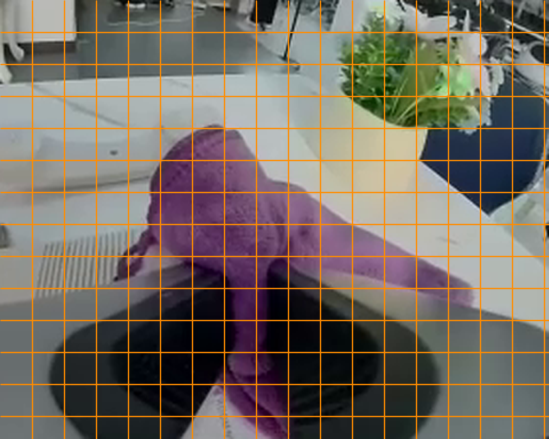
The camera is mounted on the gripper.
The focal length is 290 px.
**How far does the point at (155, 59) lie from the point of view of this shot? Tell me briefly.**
2092 mm or so.

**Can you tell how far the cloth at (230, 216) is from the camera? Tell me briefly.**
Roughly 106 mm.

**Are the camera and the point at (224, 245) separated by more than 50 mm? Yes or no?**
yes

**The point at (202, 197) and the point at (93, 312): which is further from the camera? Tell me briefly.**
My answer is the point at (202, 197).

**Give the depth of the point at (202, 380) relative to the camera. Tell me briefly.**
It's about 101 mm away.

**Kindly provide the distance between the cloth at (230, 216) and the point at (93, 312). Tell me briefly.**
Around 52 mm, point to point.

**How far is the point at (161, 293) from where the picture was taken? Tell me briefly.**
It's 86 mm away.

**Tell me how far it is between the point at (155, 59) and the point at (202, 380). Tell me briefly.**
approx 2590 mm

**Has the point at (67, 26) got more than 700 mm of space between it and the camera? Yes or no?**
yes

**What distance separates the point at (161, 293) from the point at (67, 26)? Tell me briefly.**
It's about 2581 mm.

